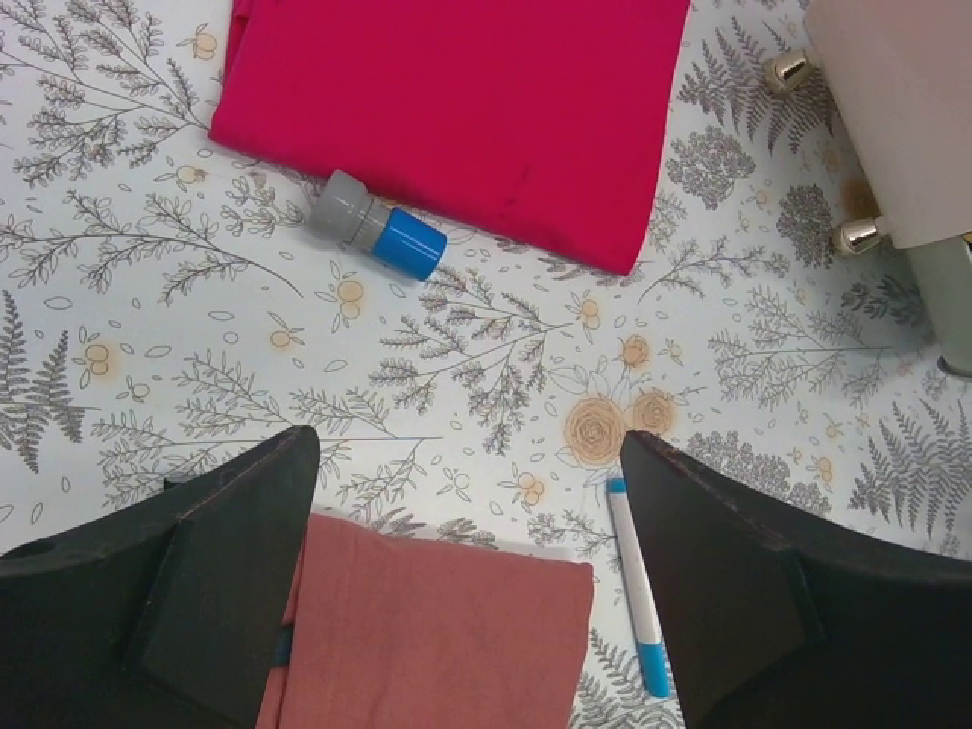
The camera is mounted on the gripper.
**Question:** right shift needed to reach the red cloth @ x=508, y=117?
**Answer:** Yes

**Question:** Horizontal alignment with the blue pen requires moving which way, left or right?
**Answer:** Right

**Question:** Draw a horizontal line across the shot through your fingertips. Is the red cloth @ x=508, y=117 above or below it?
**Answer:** Above

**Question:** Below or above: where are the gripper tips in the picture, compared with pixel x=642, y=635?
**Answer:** Above

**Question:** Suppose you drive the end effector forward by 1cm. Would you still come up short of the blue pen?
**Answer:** Yes

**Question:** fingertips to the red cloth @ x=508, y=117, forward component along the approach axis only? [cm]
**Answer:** 23.3cm

